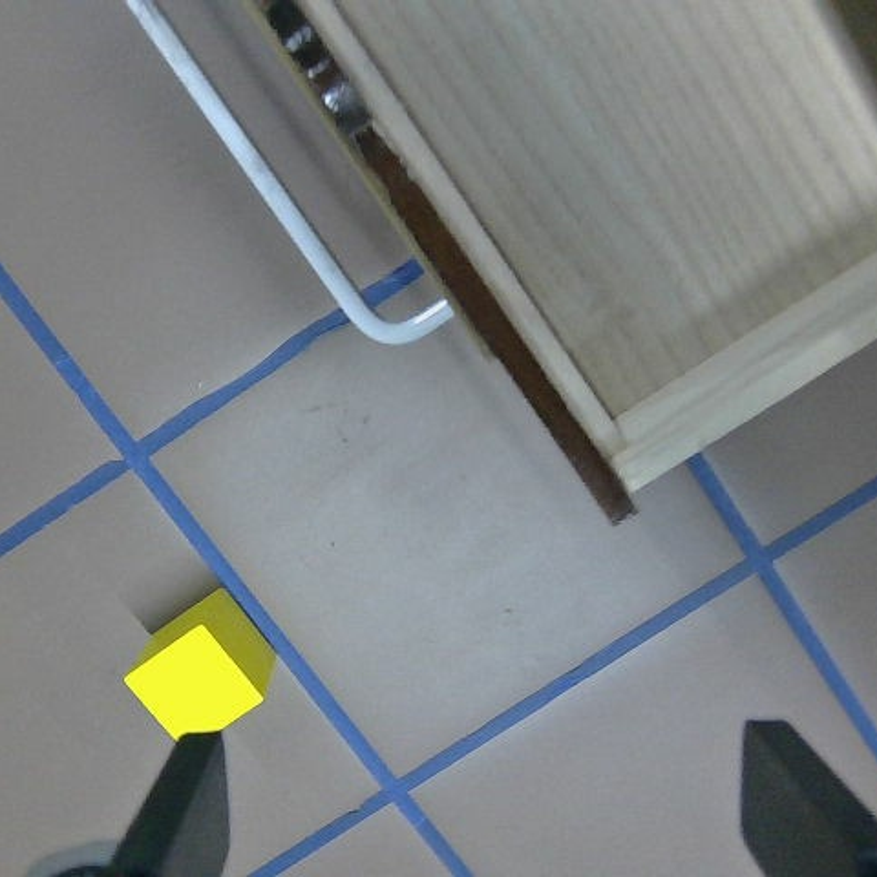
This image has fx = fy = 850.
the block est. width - 0.065 m
